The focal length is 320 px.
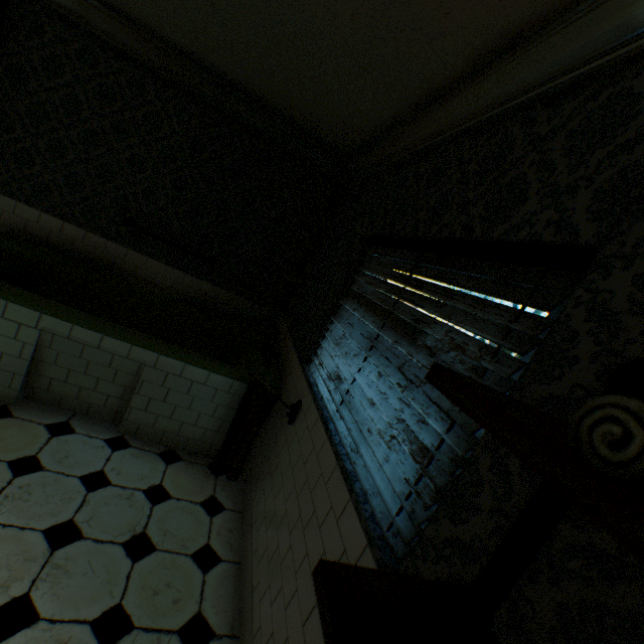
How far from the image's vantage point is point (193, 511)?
233 centimetres

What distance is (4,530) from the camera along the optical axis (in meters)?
1.70

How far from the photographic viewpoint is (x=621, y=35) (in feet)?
3.31

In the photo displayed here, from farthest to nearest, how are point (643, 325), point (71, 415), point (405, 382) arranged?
point (71, 415), point (405, 382), point (643, 325)

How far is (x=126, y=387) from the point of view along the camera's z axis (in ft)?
8.69

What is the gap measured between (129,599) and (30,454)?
120cm

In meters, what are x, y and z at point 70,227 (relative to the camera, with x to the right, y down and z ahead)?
(-2.70, -1.01, 3.46)

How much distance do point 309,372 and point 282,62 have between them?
237cm

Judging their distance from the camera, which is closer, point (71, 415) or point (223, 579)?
point (223, 579)

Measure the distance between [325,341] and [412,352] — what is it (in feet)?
3.71

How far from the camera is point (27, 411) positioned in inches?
96.8

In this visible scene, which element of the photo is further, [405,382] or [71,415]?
[71,415]

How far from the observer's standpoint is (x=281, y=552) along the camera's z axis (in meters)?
1.73

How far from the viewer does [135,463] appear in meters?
2.48

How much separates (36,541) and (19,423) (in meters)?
1.01

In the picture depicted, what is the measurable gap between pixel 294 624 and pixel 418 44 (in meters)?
2.81

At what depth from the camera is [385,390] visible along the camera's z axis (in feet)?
4.98

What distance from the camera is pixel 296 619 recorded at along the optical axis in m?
1.38

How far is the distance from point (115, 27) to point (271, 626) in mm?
4813

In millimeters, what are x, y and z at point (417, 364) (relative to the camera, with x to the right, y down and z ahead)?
(420, 189, 1421)

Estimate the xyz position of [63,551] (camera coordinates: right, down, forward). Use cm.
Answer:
(-139, 124, 173)

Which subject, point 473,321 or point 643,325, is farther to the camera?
point 473,321

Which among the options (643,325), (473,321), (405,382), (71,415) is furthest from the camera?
(71,415)
